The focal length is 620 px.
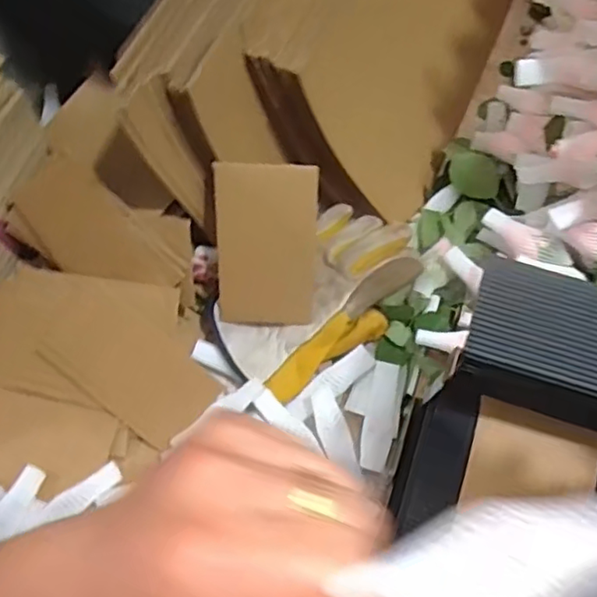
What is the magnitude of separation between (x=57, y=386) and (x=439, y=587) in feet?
1.595

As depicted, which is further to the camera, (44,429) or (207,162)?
(44,429)

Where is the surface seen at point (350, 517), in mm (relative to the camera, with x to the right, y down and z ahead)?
(14, 58, 164)

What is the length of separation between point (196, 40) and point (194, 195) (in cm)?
12.7

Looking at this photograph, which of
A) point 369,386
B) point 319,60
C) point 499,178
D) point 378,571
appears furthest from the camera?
point 499,178

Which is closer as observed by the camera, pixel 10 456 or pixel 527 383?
pixel 527 383

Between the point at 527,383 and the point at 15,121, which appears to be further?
the point at 15,121

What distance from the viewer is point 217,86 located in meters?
0.454

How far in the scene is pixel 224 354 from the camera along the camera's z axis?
563 millimetres

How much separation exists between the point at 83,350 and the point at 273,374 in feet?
0.548

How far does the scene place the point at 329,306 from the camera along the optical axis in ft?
1.804

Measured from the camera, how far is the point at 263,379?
21.41 inches

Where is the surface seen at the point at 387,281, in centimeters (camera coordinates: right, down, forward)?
(7.9, -1.5, 55.0)

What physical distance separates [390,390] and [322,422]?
0.065 m

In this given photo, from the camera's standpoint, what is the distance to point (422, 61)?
1.948 ft

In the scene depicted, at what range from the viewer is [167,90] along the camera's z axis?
426mm

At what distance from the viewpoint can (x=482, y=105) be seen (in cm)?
66.0

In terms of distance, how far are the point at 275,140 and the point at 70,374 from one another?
27.7 cm

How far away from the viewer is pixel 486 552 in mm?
160

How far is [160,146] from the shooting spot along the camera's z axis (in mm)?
457

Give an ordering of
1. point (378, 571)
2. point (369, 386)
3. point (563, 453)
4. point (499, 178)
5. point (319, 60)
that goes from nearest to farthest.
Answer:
point (378, 571), point (563, 453), point (319, 60), point (369, 386), point (499, 178)

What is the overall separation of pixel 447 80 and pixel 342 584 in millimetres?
584

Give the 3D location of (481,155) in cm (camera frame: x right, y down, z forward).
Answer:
(17.5, -13.7, 59.7)
